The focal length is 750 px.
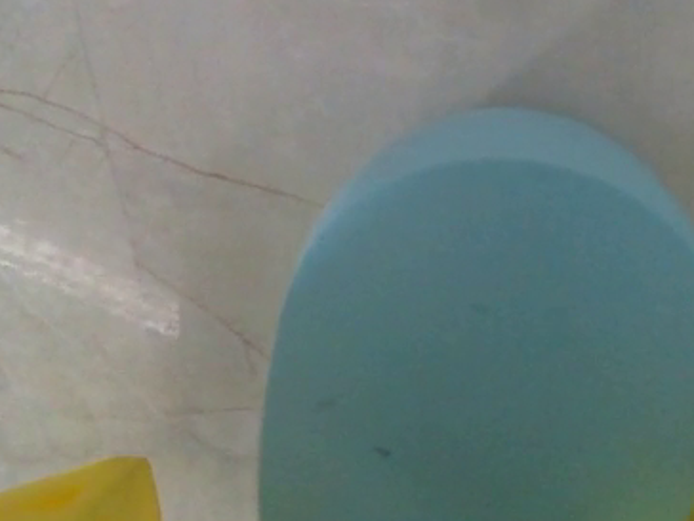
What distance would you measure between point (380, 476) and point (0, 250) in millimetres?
62

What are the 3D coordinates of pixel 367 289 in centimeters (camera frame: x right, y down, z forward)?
(0.2, 0.2, 6.6)

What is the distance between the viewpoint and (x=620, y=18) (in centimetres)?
7.3

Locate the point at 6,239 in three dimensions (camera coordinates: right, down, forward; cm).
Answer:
(-4.5, -0.3, 10.1)

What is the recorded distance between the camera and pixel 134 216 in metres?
0.095

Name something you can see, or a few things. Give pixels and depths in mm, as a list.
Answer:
- charging case (496, 382): 67 mm

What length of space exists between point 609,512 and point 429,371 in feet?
0.073

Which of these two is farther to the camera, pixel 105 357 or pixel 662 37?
pixel 105 357

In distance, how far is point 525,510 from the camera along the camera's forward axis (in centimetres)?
7.1

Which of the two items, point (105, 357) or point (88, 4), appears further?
point (105, 357)

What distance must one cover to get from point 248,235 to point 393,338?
0.032 m

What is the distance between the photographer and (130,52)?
0.086m

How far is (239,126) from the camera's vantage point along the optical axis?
0.286ft

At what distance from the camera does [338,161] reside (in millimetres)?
86

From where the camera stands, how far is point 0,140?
3.74 inches

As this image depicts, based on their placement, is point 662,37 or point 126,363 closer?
point 662,37

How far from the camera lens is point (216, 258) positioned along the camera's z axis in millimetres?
95
